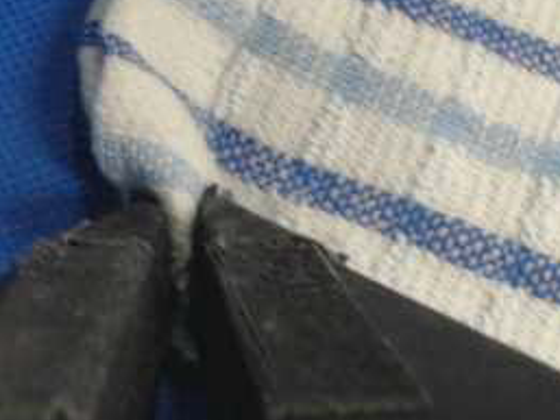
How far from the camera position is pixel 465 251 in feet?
0.565

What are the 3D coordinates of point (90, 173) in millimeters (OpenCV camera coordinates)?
(-22, -4, 160)

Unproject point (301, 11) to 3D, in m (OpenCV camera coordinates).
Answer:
(0.003, -0.025, 0.178)

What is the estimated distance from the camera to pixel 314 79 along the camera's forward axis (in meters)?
0.175

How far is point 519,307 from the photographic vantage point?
6.74 inches

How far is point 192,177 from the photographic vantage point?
16.2 centimetres

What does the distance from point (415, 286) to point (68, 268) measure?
0.060 meters

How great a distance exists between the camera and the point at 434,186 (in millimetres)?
174

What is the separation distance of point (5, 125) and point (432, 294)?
55mm

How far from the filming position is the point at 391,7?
179 millimetres

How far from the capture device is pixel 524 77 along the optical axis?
178 millimetres

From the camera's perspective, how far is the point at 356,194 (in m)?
0.172

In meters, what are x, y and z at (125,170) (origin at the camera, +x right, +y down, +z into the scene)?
(-0.018, -0.005, 0.164)

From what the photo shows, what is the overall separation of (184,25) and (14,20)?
0.071 ft

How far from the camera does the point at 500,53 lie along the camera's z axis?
17.9 cm
